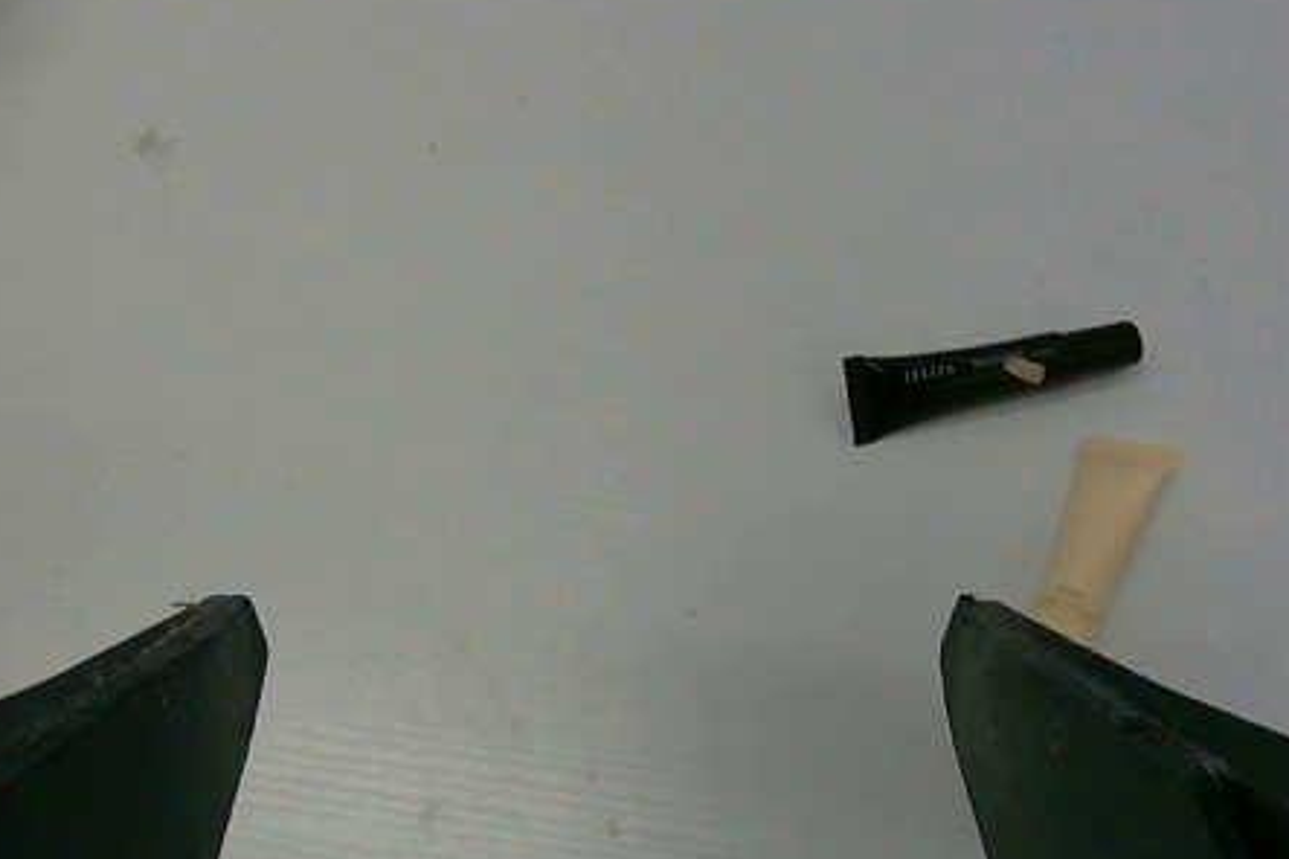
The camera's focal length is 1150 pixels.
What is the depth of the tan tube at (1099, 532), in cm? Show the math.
True size ≈ 2.4 cm
Endpoints: (1060, 514), (1134, 548)
Size in the image = sqrt((1134 - 1060)^2 + (548 - 514)^2) = 81 px
Distance from the camera = focal length * true size / size in the image = 1150 * 2.4 / 81 = 34.1 cm
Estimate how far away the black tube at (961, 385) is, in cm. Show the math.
True size ≈ 9.7 cm
Endpoints: (850, 402), (1140, 360)
Size in the image = sqrt((1140 - 850)^2 + (402 - 360)^2) = 293 px
Distance from the camera = focal length * true size / size in the image = 1150 * 9.7 / 293 = 38.1 cm
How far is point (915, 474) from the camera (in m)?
0.364
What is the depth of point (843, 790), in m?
0.325
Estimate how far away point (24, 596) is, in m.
0.357
